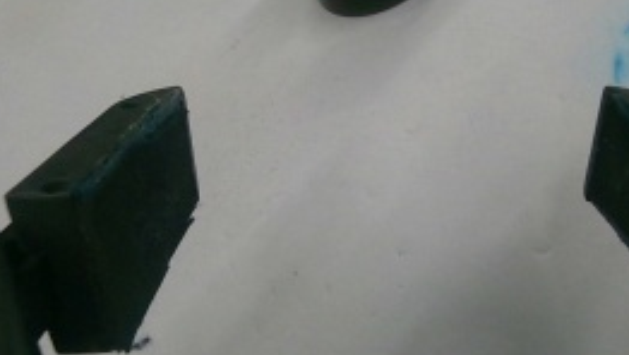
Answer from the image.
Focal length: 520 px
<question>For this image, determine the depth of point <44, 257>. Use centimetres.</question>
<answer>7.3 centimetres</answer>
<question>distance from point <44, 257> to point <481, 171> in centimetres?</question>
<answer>10.9 centimetres</answer>
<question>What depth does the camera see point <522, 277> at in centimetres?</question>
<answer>12.4 centimetres</answer>
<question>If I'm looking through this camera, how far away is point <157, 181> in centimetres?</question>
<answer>9.1 centimetres</answer>
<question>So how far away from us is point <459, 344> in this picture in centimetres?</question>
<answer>12.2 centimetres</answer>
